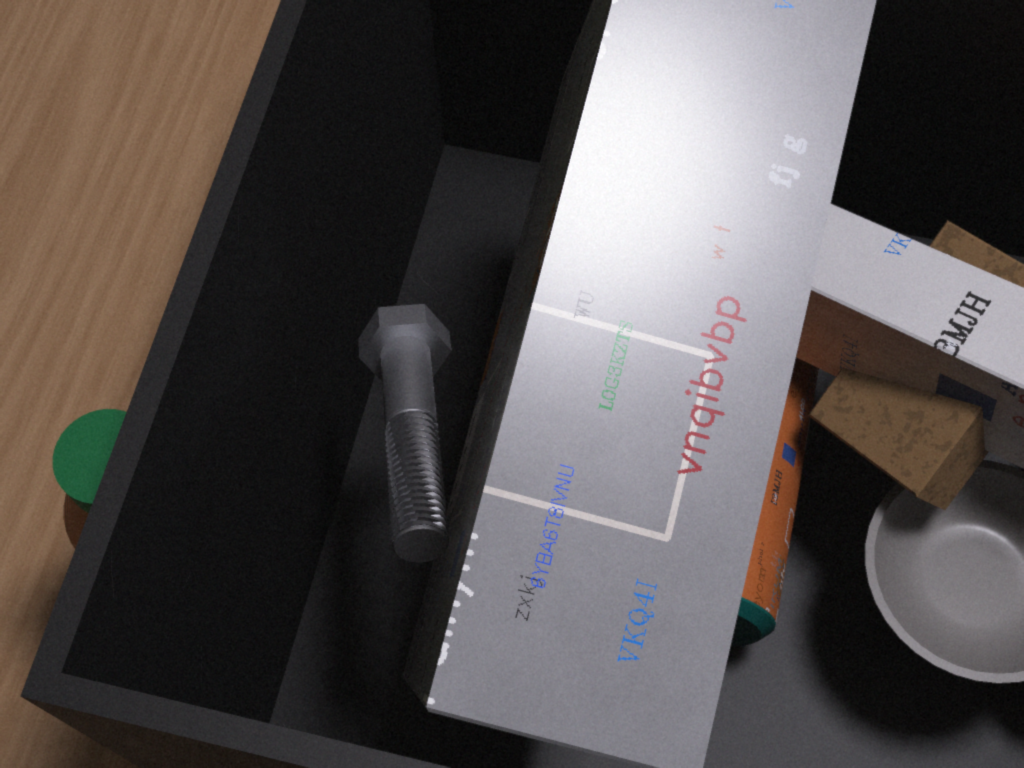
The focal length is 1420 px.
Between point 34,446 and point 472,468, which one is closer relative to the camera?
point 472,468

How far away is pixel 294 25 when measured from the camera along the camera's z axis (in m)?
0.383

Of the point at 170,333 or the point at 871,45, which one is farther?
the point at 871,45

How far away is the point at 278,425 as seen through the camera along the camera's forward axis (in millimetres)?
449

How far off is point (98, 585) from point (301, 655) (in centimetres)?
21.6

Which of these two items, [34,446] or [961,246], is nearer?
[961,246]

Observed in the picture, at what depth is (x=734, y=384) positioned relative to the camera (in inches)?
12.49

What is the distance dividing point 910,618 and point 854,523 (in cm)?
7.7

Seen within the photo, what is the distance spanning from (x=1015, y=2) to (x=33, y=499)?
405 millimetres

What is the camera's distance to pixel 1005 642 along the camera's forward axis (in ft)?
1.560

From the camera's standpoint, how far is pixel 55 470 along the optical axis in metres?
0.417

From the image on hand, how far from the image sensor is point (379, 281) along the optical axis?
21.68 inches

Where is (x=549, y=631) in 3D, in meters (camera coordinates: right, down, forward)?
(0.008, 0.053, 0.304)

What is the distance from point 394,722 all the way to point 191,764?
16.9cm

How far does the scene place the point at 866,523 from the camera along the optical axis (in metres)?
0.551

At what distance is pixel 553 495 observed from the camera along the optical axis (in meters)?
0.309

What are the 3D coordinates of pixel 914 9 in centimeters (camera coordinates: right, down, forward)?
(13.5, -12.5, 47.6)
